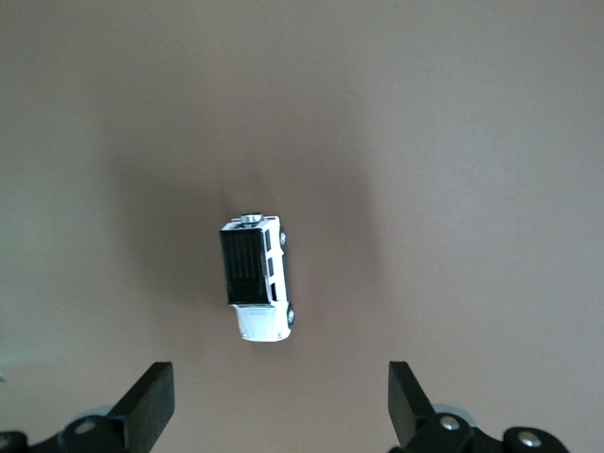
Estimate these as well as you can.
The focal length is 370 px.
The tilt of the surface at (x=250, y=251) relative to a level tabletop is 3°.
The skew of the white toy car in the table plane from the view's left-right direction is 84°.
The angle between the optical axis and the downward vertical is 16°.
